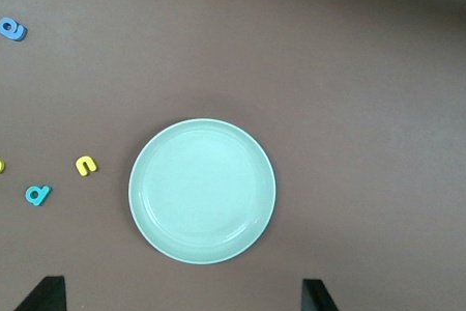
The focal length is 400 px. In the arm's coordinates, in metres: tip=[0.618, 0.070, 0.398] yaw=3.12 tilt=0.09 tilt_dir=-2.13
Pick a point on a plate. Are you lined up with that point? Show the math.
Plate: pixel (203, 180)
Where the gripper would land: (190, 174)
Gap right in the image ≈ 0.018 m
Gap up in the image ≈ -0.011 m
Image right, in the arm's axes = (cos(yaw), sin(yaw)) = (cos(3.12), sin(3.12)) = (-1.000, 0.022)
Image up, in the arm's axes = (-sin(yaw), cos(yaw)) = (-0.022, -1.000)
Move = gap right * image right + gap up * image up = 0.018 * (-1.000, 0.022) + (-0.011) * (-0.022, -1.000) = (-0.018, 0.011) m
New position = tip + move = (0.618, 0.070) + (-0.018, 0.011) = (0.600, 0.081) m
Length of the move = sqrt((-0.018)^2 + 0.011^2) = 0.021 m
Lined up (within 0.02 m)? 0.021 >= 0.02, so no
